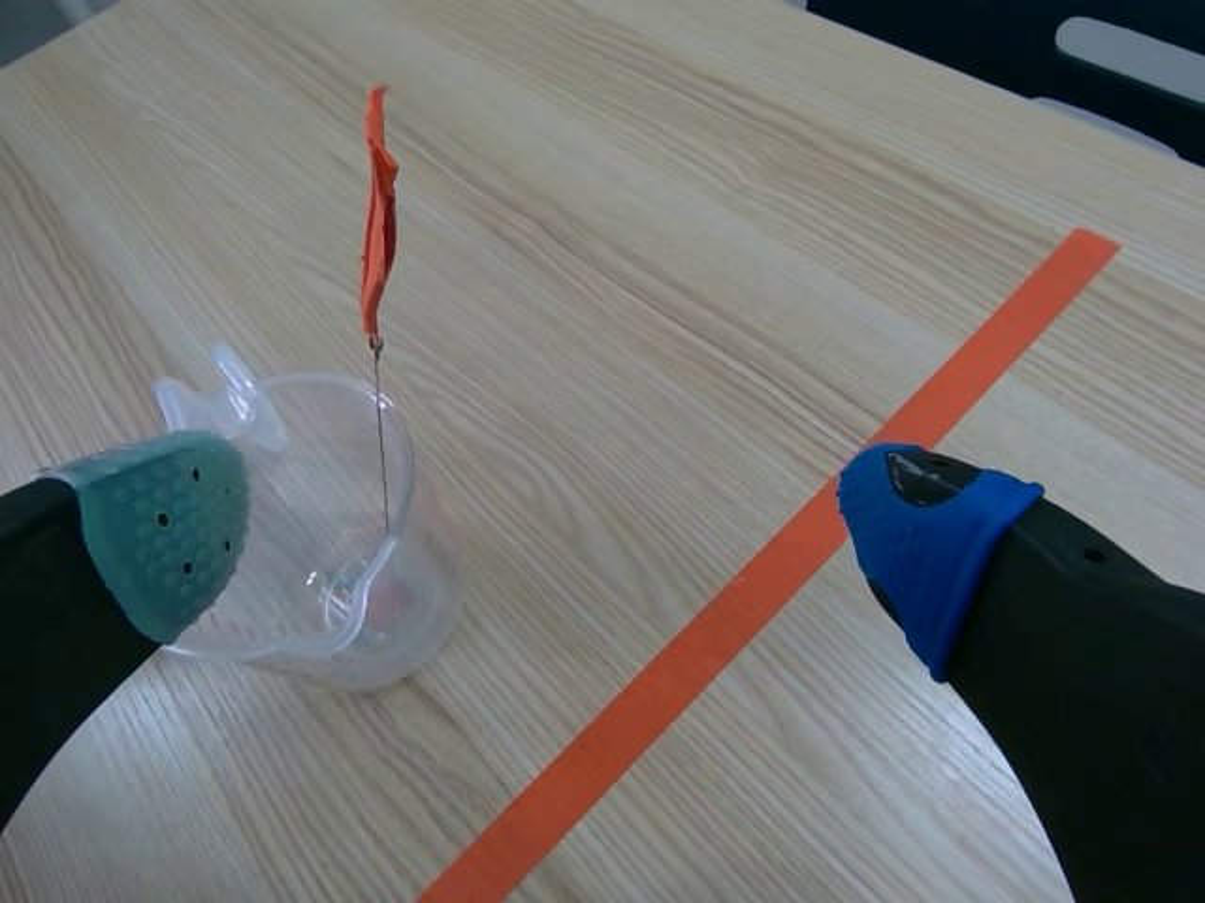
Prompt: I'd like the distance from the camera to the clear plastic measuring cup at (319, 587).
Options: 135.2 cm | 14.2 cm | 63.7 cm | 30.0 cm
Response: 30.0 cm

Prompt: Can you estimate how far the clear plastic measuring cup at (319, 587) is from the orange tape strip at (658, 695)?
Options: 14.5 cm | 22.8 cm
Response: 14.5 cm

